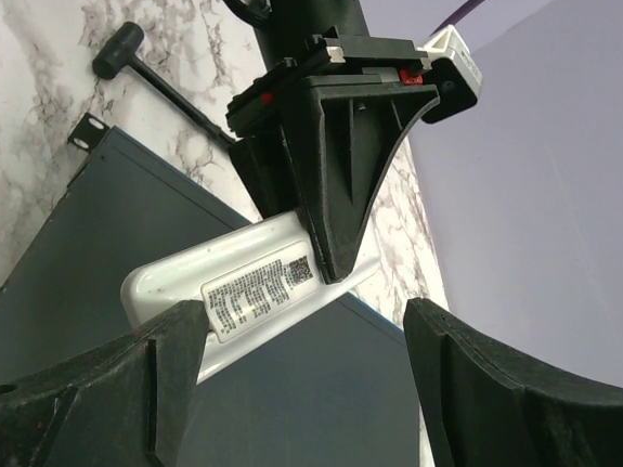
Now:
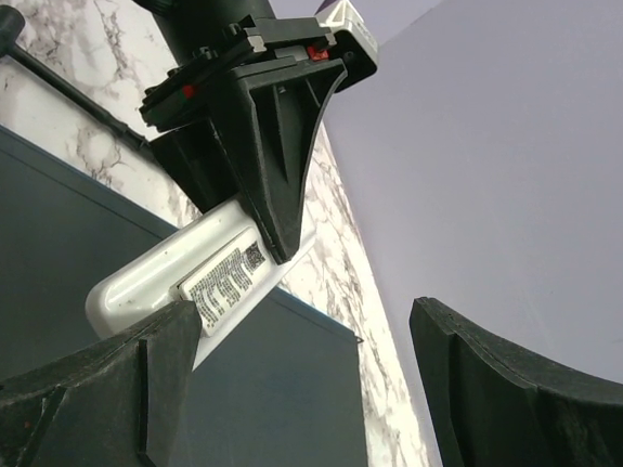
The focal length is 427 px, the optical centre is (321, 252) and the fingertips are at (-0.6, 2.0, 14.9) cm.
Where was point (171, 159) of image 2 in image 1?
[244, 164]
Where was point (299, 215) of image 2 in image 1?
[359, 236]
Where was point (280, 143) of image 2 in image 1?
[349, 160]
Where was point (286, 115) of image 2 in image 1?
[363, 133]
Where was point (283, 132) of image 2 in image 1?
[354, 149]
